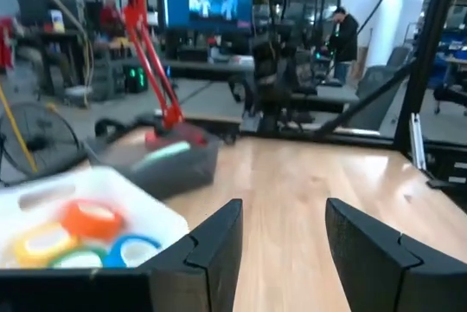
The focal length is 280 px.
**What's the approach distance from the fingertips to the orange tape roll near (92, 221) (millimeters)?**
About 179 mm along the axis.

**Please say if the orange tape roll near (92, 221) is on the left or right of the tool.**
Left, I think.

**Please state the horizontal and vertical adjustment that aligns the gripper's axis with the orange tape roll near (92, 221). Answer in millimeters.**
It's 200 mm left and 121 mm down in the gripper's frame.

